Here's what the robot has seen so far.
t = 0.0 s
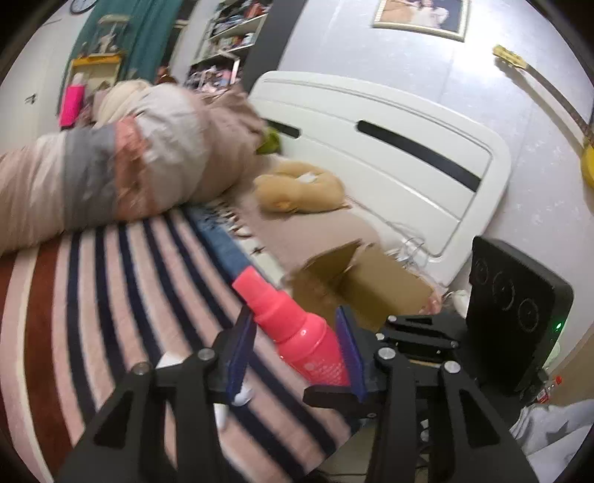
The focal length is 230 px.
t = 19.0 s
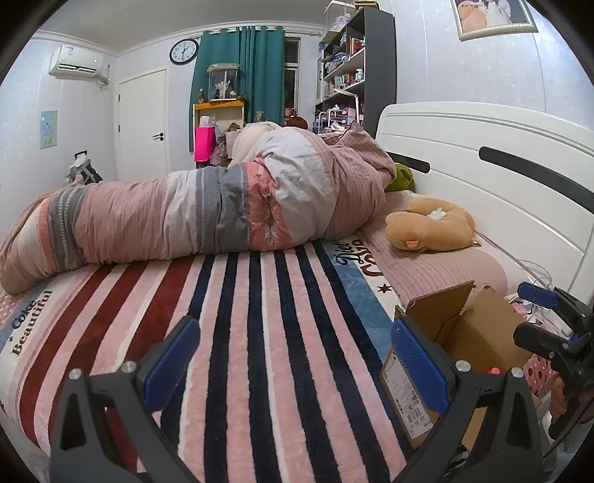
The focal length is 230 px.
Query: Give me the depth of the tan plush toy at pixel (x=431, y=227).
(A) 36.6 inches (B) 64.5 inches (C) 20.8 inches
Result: C
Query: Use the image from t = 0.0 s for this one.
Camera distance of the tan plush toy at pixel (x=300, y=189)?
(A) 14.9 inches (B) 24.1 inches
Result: B
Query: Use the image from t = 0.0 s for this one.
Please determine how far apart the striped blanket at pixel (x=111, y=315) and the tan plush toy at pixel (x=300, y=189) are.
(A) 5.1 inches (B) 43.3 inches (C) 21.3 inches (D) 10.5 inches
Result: C
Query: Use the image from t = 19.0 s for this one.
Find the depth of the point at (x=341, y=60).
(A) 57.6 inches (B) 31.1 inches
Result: A
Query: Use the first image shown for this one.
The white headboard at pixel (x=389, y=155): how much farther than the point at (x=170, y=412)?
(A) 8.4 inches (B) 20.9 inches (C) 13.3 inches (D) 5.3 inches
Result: B
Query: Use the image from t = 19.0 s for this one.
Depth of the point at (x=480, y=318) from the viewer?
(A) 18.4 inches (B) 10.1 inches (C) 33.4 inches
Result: B
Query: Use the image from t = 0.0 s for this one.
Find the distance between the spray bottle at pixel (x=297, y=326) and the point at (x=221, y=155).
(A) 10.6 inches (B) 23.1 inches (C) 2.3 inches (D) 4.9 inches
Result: B
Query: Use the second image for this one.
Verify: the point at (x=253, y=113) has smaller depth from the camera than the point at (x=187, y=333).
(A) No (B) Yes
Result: A
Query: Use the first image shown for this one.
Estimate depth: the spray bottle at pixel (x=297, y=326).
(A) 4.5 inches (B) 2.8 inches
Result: A
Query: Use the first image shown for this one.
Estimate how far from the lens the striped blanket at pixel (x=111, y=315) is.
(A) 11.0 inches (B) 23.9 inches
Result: A
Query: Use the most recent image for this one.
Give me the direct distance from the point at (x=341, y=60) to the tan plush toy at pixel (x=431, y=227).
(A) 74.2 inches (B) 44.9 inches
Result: A
